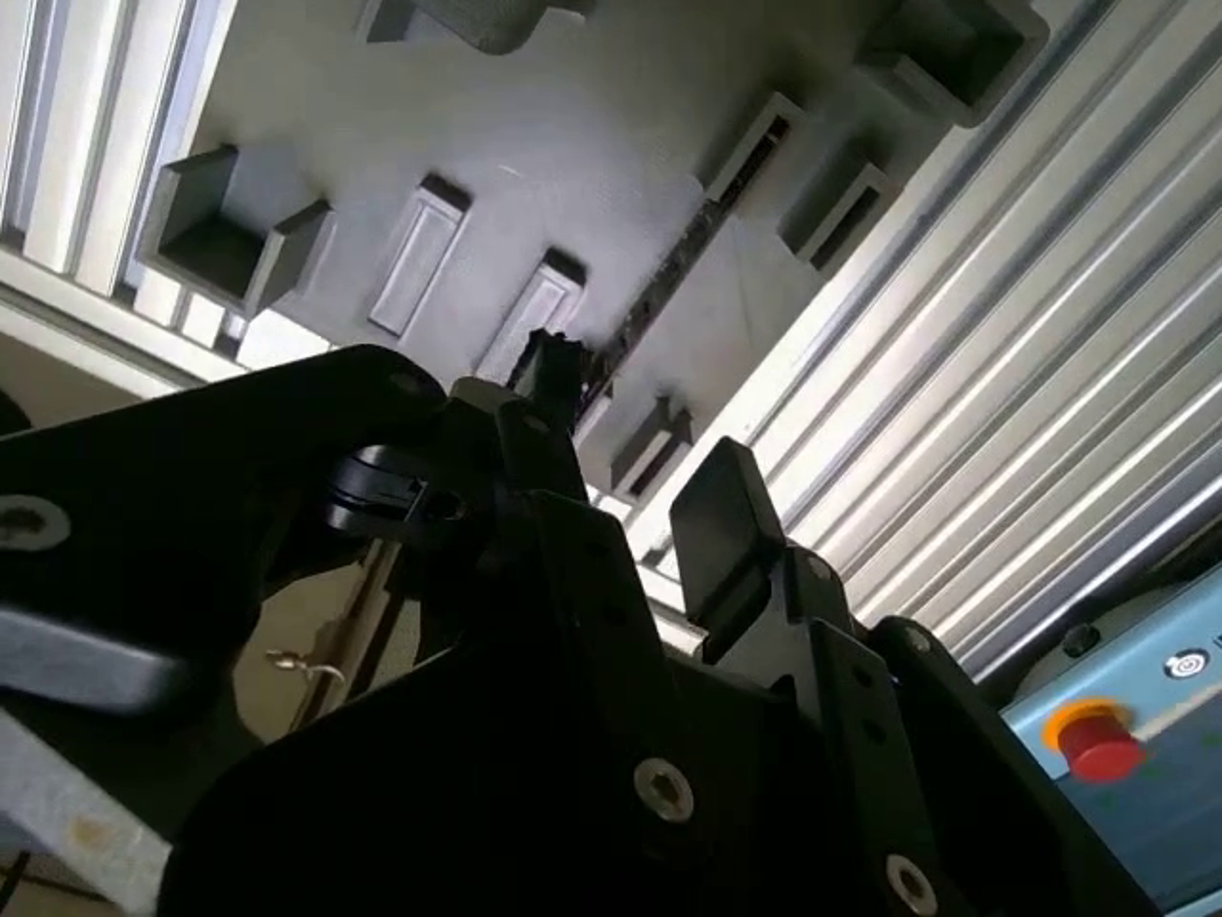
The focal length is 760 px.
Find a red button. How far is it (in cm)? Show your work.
Position in the image: (1100, 753)
Opposite edges: (1085, 717), (1116, 779)
Span in the image = √((1116 - 1085)² + (779 - 717)²) = 69 px
Real span ≈ 2.8 cm
Distance from the camera = focal length · real span / span in the image = 760 · 2.8 / 69 = 30.8 cm
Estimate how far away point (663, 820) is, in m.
0.060
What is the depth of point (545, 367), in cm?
13.4
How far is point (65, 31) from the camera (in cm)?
23.9
